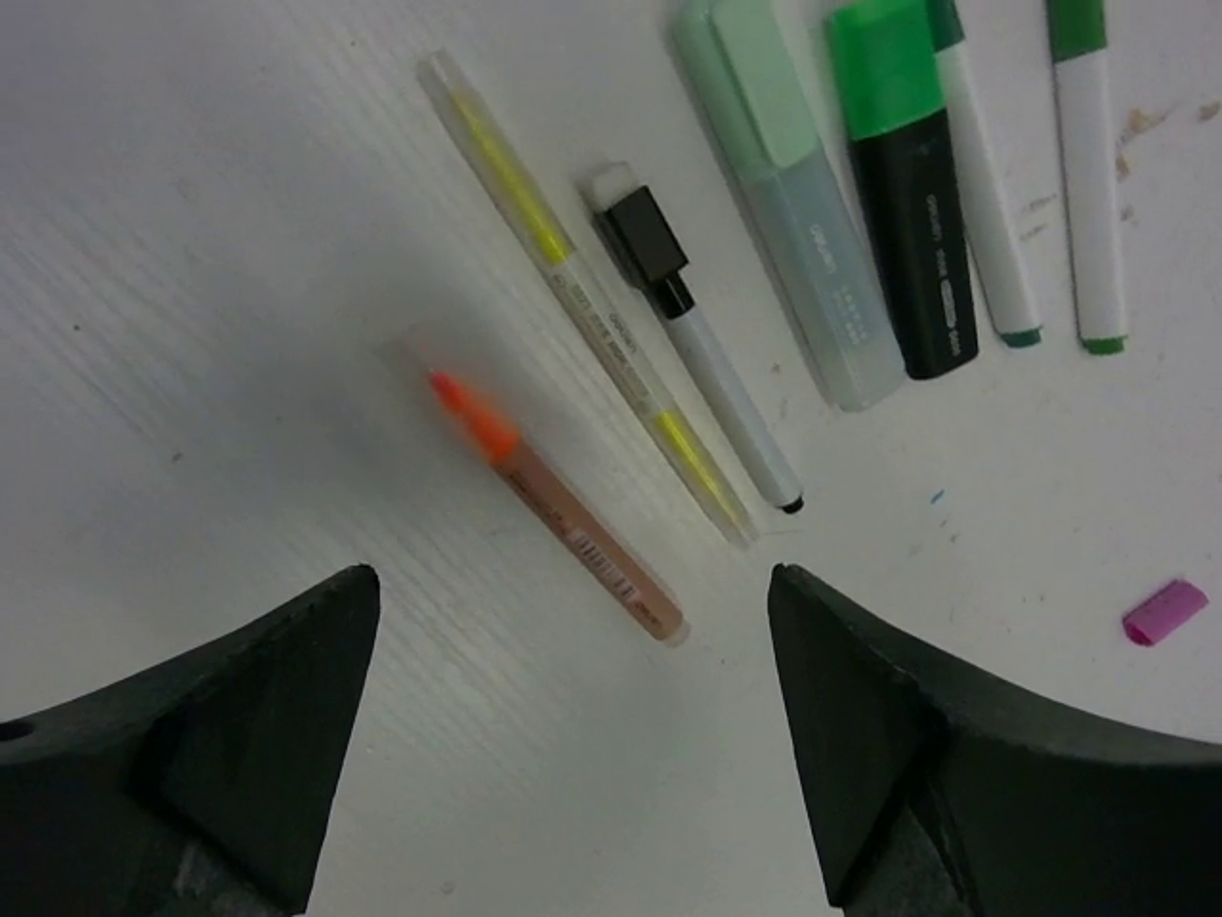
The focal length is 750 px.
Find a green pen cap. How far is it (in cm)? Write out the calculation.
Location: (881, 39)
Opposite edges: (835, 75), (932, 55)
Size in pixels = sqrt((932 - 835)**2 + (75 - 55)**2) = 99 px
Real size ~ 2.5 cm
Distance from the camera = focal length * real size / size in pixels = 750 * 2.5 / 99 = 18.9 cm
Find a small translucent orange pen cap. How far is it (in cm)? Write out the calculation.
Location: (489, 428)
Opposite edges: (431, 373), (510, 452)
Size in pixels = sqrt((510 - 431)**2 + (452 - 373)**2) = 112 px
Real size ~ 2.8 cm
Distance from the camera = focal length * real size / size in pixels = 750 * 2.8 / 112 = 18.8 cm
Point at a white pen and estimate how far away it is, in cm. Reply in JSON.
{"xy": [634, 228], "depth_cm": 18.5}
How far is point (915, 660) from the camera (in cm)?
9.9
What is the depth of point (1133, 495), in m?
0.275
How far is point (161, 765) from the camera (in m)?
0.077
